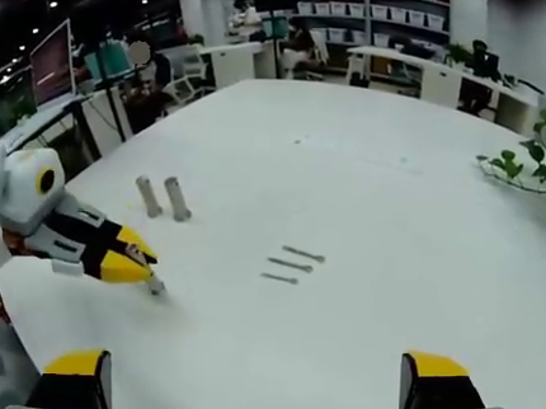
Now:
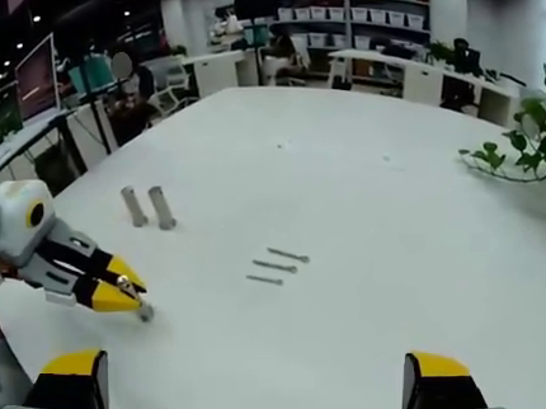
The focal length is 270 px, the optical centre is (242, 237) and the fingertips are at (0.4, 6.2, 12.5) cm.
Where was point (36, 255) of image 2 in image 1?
[43, 226]
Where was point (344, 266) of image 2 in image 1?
[359, 267]
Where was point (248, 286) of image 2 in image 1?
[262, 283]
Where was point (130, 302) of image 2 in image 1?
[139, 271]
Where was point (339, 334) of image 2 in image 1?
[350, 336]
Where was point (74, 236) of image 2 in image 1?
[82, 209]
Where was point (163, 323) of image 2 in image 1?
[174, 305]
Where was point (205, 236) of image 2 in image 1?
[219, 229]
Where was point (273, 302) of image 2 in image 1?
[286, 300]
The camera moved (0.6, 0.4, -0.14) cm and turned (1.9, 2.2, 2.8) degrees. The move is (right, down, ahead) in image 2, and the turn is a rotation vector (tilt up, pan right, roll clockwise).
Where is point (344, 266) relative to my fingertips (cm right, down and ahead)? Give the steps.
Same point in image 1: (359, 267)
Lens distortion: small
With the camera's turn undone = (359, 267) rotated by (-1.9, -2.2, -2.8) degrees = (349, 270)
Shift in x = 349 - 344 = 5 px, too small to triangulate
Depth ≈ 29.2 cm
Right of the camera ≈ 11.7 cm
Down from the camera ≈ 3.3 cm
Offset = (right, down, depth) - fingertips = (11.7, 3.3, 29.2) - (0.4, 6.2, 12.5) = (11.3, -2.9, 16.7) cm
Between the fingers? no
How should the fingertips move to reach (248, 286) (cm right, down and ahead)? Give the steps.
Same point in image 1: (262, 283)
Lens distortion: small
With the camera's turn undone = (262, 283) rotated by (-1.9, -2.2, -2.8) degrees = (254, 291)
Shift in x = 254 - 248 = 6 px, too small to triangulate
Depth ≈ 29.2 cm
Right of the camera = (x - centre x) · depth / focal length = (248 - 242) · 29.2 / 270 = 0.6 cm
Down from the camera = (y - centre y) · depth / focal length = (286 - 237) · 29.2 / 270 = 5.3 cm
Offset = (right, down, depth) - fingertips = (0.6, 5.3, 29.2) - (0.4, 6.2, 12.5) = (0.2, -0.9, 16.7) cm
Between the fingers? no
